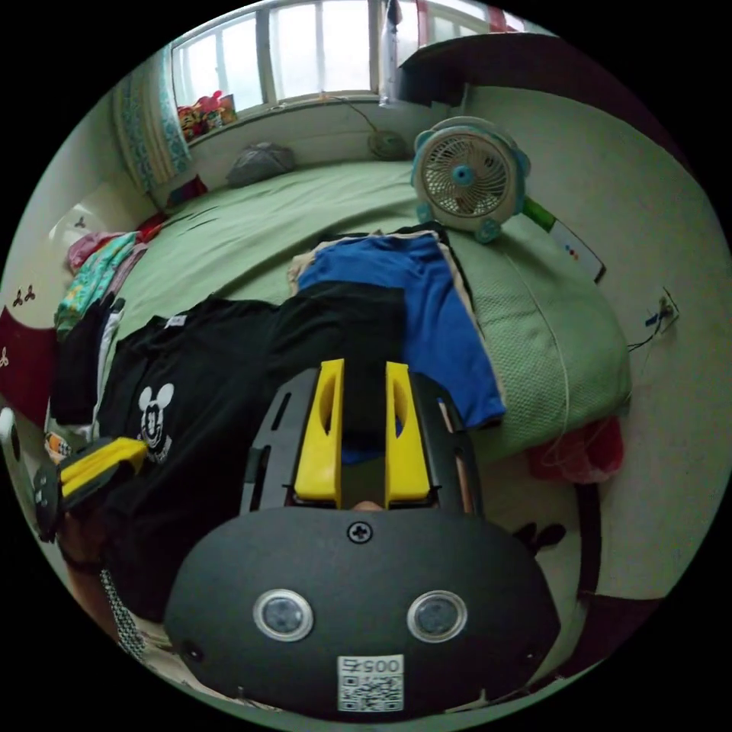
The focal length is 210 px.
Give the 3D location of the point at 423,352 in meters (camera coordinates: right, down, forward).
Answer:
(0.067, -0.022, 0.258)

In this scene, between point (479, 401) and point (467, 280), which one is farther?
point (467, 280)

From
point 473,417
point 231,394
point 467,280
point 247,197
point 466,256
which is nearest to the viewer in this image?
point 473,417

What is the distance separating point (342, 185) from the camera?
0.656 metres

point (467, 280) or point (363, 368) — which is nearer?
point (363, 368)

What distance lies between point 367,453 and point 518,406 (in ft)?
0.769

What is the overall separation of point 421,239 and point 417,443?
1.159ft

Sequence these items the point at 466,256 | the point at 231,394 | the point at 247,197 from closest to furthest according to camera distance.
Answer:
the point at 231,394
the point at 466,256
the point at 247,197

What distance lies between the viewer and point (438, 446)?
0.237ft

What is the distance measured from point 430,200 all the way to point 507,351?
42.4cm

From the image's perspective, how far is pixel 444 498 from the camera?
0.057 metres

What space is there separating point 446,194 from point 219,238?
0.671 m

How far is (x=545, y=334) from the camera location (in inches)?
12.19

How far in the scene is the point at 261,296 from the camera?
1.173 ft

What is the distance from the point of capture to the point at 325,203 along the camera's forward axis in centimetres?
55.8

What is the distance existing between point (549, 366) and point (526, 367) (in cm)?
5.7

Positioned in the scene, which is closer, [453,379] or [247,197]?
[453,379]

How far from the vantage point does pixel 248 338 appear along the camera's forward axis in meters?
0.315

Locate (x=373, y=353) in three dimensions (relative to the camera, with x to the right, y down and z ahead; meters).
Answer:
(0.004, -0.019, 0.241)

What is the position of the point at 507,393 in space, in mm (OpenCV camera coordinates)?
(200, 34, 271)

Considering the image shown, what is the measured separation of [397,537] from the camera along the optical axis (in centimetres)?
4.3

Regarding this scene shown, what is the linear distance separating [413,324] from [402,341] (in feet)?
0.105

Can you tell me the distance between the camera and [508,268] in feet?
1.254
